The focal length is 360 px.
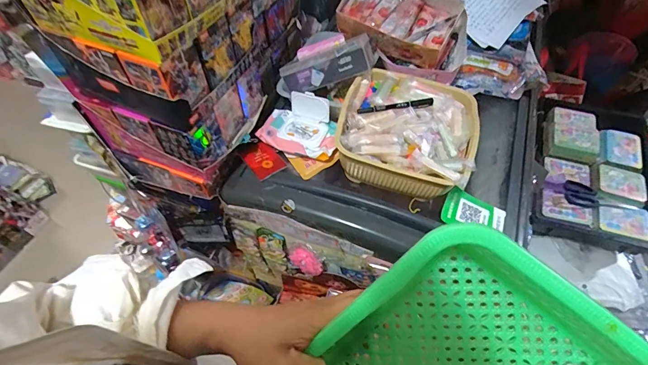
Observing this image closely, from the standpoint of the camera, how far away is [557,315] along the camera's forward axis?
11.56 inches

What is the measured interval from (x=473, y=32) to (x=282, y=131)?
0.498 meters

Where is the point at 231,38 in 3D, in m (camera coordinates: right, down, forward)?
(-0.144, -0.222, 0.556)

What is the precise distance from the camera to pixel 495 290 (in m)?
0.307

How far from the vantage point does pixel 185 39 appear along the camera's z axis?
0.468 metres

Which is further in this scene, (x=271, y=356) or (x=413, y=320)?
(x=413, y=320)

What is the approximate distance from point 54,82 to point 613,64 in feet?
4.963

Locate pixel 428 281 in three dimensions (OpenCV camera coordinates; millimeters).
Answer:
(93, 88, 320)

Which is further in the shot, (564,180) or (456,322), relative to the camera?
(564,180)

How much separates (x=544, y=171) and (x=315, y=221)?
59.4cm

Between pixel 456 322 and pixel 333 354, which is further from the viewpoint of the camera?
pixel 333 354

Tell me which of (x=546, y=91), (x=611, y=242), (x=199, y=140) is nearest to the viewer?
(x=199, y=140)

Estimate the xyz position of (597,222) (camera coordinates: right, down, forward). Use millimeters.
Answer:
(652, 95, 856)

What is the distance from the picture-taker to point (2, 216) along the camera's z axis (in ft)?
4.826

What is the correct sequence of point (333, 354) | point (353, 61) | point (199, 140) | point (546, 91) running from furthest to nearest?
point (546, 91), point (353, 61), point (199, 140), point (333, 354)

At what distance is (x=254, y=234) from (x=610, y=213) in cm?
83.6

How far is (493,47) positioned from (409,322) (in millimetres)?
718

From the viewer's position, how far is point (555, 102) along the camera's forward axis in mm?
1105

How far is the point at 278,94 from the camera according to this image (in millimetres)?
784

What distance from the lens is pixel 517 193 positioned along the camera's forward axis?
71.4 centimetres

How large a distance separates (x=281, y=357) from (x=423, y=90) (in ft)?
1.808

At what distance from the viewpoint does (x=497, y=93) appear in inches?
32.56

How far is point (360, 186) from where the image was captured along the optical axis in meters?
0.672
